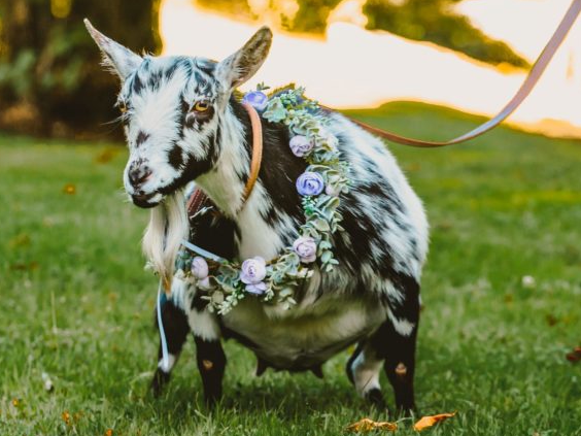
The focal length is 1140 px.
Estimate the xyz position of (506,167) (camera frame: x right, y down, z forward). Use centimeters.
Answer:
(245, -57, 1323)

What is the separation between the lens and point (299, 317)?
13.2 ft

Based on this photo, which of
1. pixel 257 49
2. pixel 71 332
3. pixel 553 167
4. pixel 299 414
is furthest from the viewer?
pixel 553 167

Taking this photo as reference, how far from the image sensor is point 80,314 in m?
5.86

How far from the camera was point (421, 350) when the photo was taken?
18.4 ft

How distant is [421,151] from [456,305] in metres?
8.86

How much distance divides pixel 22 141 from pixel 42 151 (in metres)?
1.74

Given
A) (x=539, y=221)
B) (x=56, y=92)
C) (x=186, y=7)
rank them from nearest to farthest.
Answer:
(x=539, y=221) → (x=56, y=92) → (x=186, y=7)

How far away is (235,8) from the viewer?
26.0m

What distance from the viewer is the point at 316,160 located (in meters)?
4.00

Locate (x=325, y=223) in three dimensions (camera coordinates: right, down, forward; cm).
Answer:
(12, 2, 390)

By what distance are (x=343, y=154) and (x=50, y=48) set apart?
1191 cm

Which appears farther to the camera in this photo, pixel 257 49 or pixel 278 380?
pixel 278 380

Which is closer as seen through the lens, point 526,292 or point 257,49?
point 257,49

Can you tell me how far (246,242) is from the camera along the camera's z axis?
387cm

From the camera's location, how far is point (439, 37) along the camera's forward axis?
29.5 m

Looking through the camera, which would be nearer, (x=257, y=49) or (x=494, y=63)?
(x=257, y=49)

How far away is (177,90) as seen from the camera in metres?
3.56

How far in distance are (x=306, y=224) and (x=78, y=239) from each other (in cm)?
378

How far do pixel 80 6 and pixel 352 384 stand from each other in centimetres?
1115

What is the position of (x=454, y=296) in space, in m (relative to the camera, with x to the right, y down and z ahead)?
(0.96, 0.46, 6.75)

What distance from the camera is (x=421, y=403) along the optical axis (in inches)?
181

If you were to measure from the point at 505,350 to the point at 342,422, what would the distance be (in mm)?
1635
